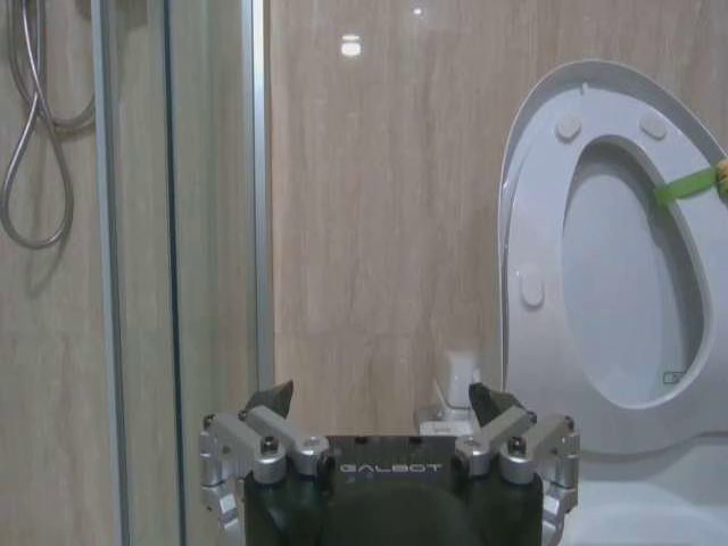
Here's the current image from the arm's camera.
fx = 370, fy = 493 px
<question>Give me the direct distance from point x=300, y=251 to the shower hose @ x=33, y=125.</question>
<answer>57.5 centimeters</answer>
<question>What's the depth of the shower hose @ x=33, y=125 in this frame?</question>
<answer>76.6 centimeters</answer>
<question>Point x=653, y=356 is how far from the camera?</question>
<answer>56.7 centimeters</answer>
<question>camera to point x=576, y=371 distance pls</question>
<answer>49.4 centimeters</answer>
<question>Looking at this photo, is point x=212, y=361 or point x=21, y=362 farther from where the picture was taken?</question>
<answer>point x=21, y=362</answer>
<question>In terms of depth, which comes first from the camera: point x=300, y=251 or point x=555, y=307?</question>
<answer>point x=555, y=307</answer>
